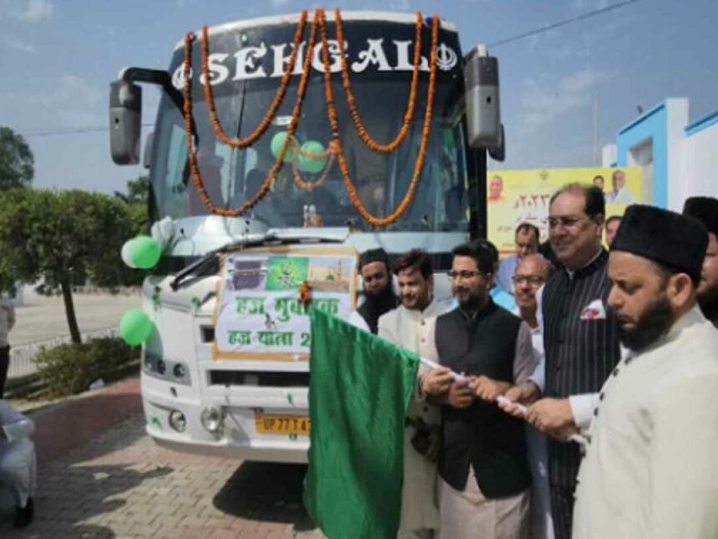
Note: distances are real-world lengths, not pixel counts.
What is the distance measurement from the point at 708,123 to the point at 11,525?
52.9 ft

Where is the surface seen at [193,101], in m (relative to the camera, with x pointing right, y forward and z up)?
(-1.22, 4.58, 1.23)

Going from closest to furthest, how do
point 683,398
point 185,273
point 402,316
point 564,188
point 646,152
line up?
point 683,398, point 564,188, point 402,316, point 185,273, point 646,152

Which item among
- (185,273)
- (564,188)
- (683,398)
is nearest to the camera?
(683,398)

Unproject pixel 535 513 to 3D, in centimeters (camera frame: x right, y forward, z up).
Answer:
(77, 269, -107)

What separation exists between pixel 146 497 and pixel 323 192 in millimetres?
2766

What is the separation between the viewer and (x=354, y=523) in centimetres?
290

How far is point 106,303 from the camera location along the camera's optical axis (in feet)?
96.3

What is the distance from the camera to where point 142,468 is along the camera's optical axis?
558cm

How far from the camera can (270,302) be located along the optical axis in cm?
391

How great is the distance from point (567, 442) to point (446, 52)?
3.10m

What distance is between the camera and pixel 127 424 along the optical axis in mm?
7252

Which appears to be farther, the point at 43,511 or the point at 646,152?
the point at 646,152

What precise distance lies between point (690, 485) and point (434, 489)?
1.68 metres

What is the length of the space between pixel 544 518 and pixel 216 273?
249 cm

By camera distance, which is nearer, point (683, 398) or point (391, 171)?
point (683, 398)

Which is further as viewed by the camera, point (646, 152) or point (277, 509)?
point (646, 152)

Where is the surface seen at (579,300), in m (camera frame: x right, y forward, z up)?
(0.87, 2.44, -0.12)

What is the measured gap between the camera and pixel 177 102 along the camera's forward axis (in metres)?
4.70

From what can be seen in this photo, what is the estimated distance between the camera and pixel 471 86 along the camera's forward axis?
4.10 m

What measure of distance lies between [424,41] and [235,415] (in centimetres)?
291

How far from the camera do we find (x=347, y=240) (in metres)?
4.09

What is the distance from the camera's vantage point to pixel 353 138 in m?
4.30
